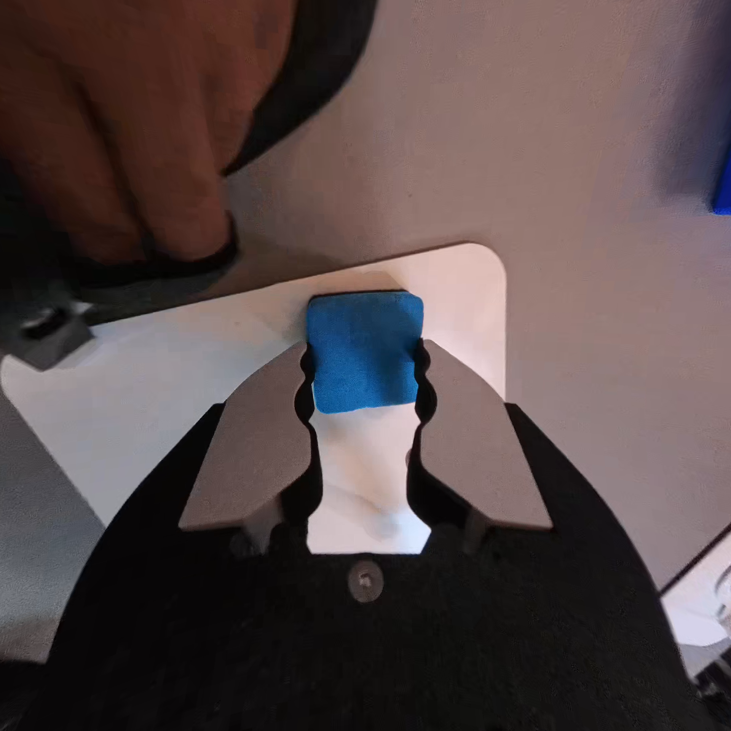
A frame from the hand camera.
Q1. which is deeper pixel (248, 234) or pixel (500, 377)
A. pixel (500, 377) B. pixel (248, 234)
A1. A. pixel (500, 377)

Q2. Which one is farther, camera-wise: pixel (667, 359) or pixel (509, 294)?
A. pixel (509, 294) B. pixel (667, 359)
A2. B. pixel (667, 359)

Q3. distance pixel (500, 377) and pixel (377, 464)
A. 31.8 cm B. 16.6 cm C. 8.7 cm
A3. C. 8.7 cm

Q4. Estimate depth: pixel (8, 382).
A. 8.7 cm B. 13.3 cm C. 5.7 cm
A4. B. 13.3 cm

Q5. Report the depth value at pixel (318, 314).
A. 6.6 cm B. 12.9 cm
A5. B. 12.9 cm

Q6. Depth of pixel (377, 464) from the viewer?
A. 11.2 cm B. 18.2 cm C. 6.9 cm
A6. B. 18.2 cm

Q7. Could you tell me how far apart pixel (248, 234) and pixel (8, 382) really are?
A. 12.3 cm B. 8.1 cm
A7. A. 12.3 cm

